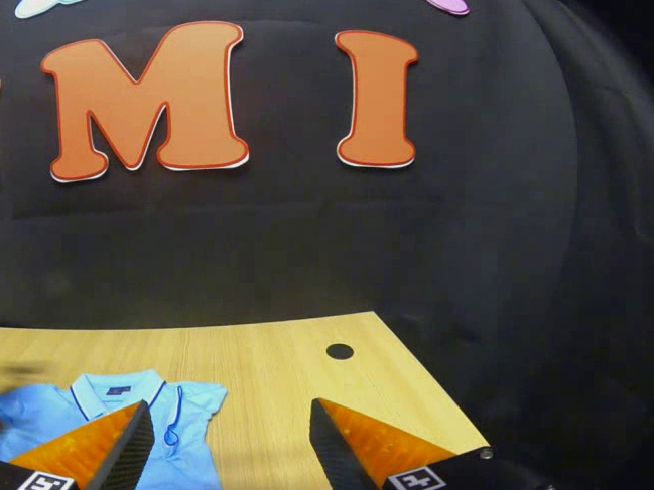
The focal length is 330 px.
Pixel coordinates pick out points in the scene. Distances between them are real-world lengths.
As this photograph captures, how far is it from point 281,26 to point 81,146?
1.333 ft

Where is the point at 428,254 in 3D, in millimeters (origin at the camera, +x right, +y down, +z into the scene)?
(219, 18, 665)

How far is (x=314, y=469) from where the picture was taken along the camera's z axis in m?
0.298

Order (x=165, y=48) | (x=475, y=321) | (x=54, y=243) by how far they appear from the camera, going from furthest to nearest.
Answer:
(x=475, y=321), (x=54, y=243), (x=165, y=48)

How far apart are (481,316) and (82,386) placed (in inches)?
32.28

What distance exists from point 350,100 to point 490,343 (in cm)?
67.6

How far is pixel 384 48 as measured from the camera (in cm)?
47.8

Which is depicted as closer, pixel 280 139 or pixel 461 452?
pixel 461 452

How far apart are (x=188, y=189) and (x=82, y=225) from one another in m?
0.210

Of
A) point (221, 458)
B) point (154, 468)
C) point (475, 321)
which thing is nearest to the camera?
point (154, 468)

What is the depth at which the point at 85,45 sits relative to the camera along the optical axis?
322 mm

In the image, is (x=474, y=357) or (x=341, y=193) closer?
(x=341, y=193)

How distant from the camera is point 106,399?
341 millimetres

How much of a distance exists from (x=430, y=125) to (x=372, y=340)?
0.471 meters

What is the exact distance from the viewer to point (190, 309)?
57.6cm

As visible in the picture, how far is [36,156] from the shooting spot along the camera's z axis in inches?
14.29

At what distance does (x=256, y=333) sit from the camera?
0.599m

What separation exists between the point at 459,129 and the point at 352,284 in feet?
1.378

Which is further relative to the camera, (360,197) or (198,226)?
(360,197)

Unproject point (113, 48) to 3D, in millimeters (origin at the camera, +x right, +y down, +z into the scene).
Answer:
(-300, -380, 345)

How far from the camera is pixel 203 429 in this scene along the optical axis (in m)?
0.329

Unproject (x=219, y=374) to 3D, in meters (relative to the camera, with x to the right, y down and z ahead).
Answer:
(-0.163, 0.239, 0.460)

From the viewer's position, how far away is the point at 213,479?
0.255 metres
